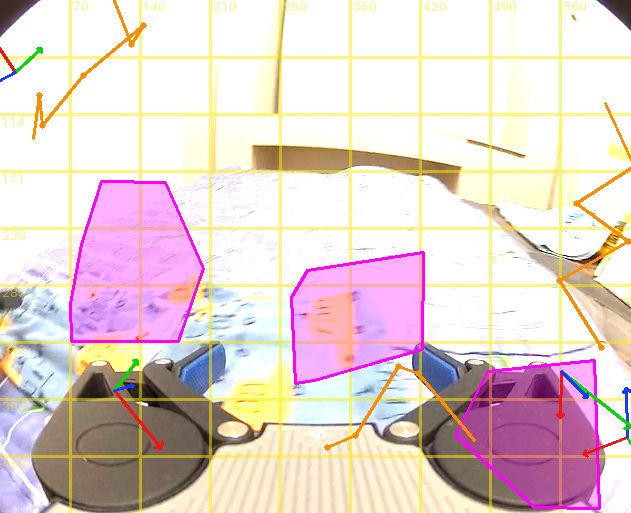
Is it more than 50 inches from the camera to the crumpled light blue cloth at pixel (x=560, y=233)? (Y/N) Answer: N
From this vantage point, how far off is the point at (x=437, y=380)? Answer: approx. 4.0 inches
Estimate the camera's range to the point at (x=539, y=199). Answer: approx. 60.2 inches
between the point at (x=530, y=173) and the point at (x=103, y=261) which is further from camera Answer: the point at (x=530, y=173)
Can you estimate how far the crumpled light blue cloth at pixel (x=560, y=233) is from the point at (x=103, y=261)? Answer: approx. 48.3 inches
